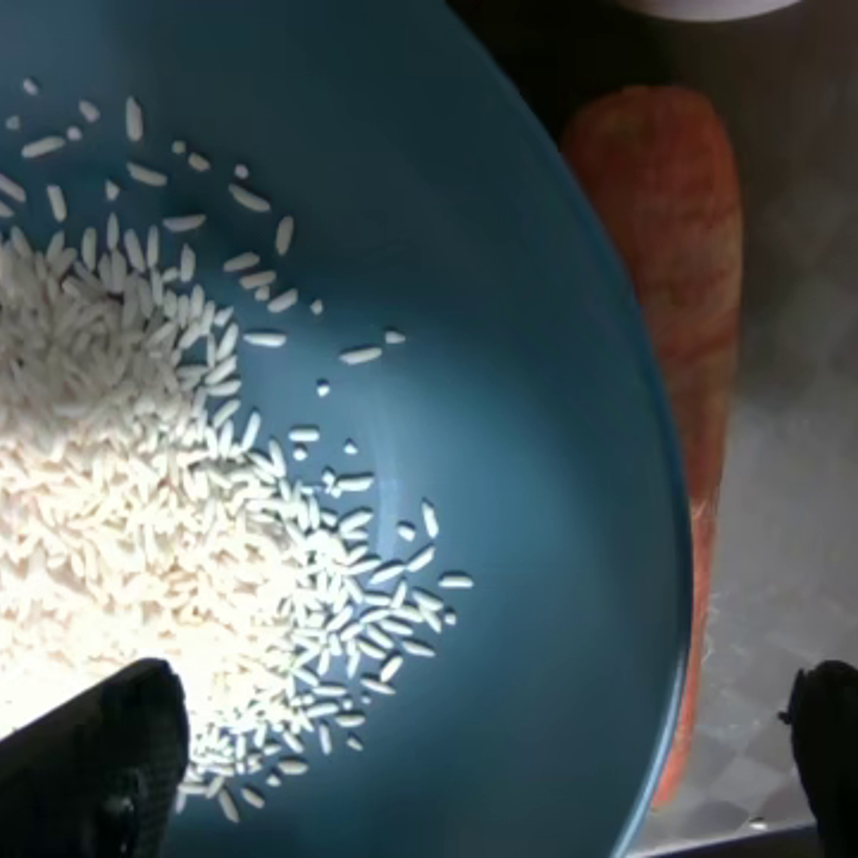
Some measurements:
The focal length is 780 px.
<question>Relative to the gripper, how far over to the left or right is the blue plate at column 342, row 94, in centimetres? A rough figure will do.</question>
<answer>Left: 2 centimeters.</answer>
<question>What direction, left or right, puts the gripper in line with the carrot?
(A) left
(B) right</question>
<answer>B</answer>
<question>in gripper-cam coordinates, is the blue plate an up move or a down move?
(A) up
(B) down</question>
<answer>A</answer>
<question>Distance from the jaw tips to the carrot along the approach axis?
(A) 4 centimeters
(B) 1 centimeter
(C) 2 centimeters
(D) 8 centimeters</question>
<answer>A</answer>
<question>Homework: in the wrist camera image, how far above or below the gripper axis is the carrot?
(A) up: 6 centimeters
(B) down: 6 centimeters</question>
<answer>A</answer>
